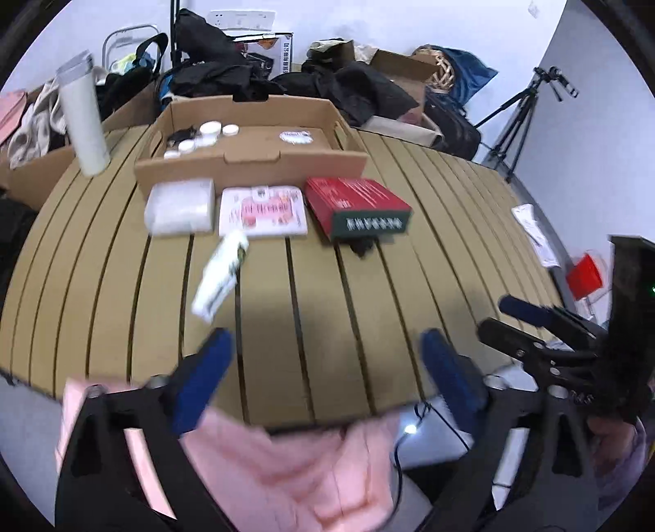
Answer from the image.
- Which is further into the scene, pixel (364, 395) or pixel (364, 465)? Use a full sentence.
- Between pixel (364, 395) and pixel (364, 465), the more distant from the lens is pixel (364, 395).
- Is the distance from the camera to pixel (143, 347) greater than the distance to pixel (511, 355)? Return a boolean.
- True
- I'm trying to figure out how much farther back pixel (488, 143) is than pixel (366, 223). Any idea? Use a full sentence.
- Depth-wise, pixel (488, 143) exceeds pixel (366, 223) by 854mm.
